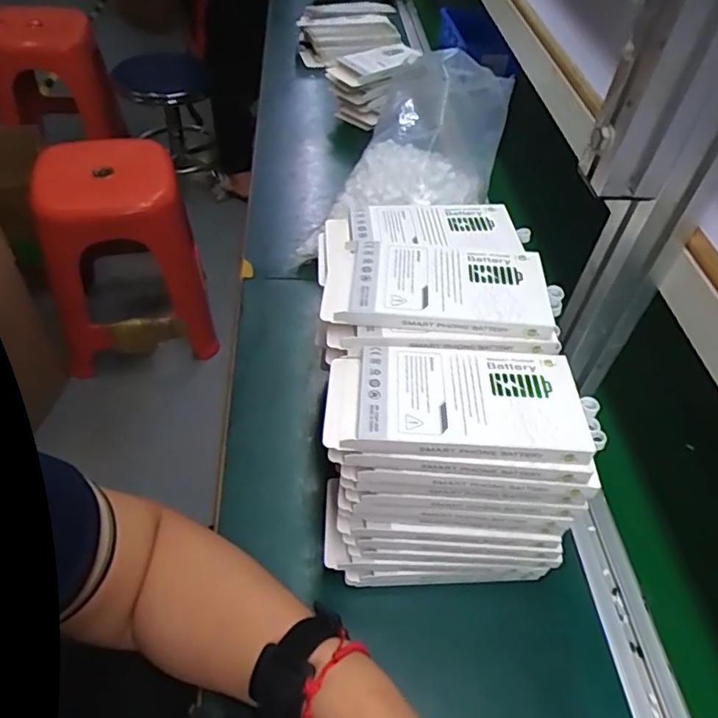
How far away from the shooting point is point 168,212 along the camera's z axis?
1.161 metres

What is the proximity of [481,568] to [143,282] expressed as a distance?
145.7cm

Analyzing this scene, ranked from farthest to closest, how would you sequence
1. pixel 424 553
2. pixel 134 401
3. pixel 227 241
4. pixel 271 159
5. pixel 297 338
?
pixel 227 241
pixel 134 401
pixel 271 159
pixel 297 338
pixel 424 553

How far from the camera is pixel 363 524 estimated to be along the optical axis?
1.246 ft

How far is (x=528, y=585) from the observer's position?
0.441 m

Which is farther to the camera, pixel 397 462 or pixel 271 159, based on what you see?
pixel 271 159

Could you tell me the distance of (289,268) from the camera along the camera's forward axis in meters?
0.657

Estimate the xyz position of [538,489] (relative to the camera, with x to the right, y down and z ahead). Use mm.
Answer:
(107, 78, 333)

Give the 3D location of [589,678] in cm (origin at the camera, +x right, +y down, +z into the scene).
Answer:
(16.8, 23.3, 40.7)

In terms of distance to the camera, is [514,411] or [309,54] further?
[309,54]

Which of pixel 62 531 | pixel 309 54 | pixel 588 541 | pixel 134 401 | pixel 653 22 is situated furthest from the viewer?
pixel 134 401

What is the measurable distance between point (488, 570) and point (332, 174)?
59.1 centimetres

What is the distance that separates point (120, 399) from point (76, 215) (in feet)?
1.644

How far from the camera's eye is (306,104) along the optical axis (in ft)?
2.983

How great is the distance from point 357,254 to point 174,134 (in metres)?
1.804

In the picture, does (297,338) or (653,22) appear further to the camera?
(297,338)

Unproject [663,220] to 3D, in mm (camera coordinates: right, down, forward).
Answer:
(201, -92, 370)

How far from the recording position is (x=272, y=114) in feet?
2.882

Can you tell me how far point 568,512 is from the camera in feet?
1.160

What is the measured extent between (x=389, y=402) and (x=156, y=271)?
4.770 feet

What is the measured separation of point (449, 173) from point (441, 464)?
39.7 centimetres

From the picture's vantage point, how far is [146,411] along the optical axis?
142.1 cm

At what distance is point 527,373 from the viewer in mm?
351
